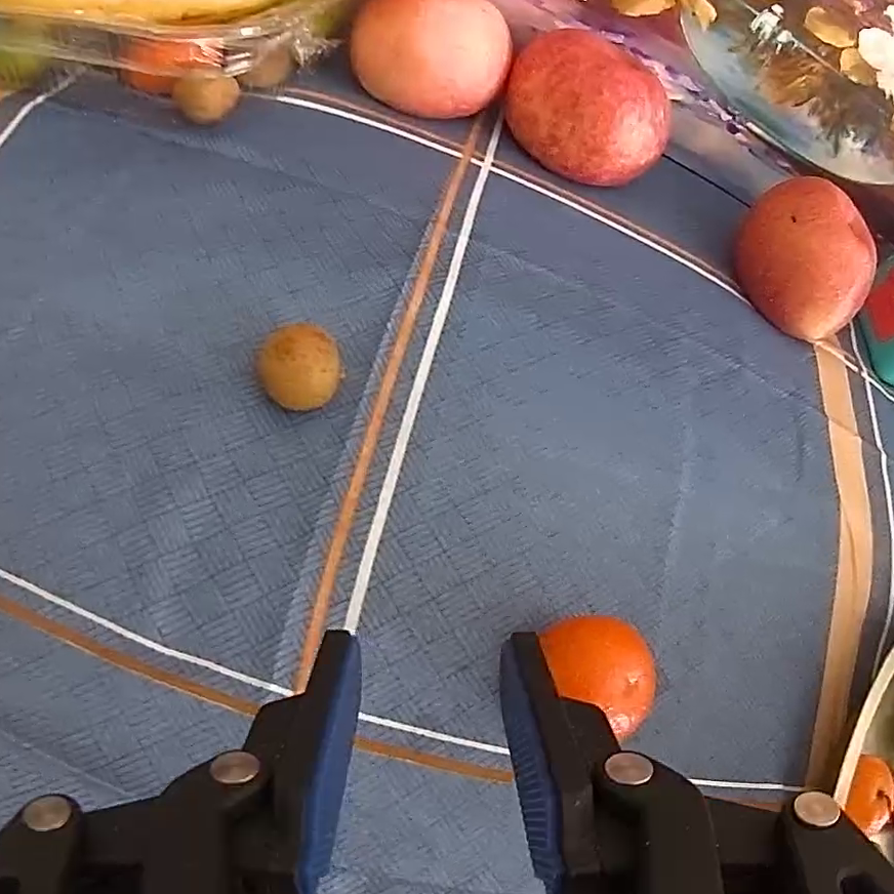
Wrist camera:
On the image's horizontal axis, does the small round tan fruit seen at x=300, y=370 fall left or right of the tangerine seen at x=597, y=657? Left
Would the small round tan fruit seen at x=300, y=370 be too wide to fit between fingers spread 10 millimeters apart? Write 1 for yes and 0 for no. 1
Quick one: in the image, is the small round tan fruit seen at x=300, y=370 down or up from the tangerine? Up
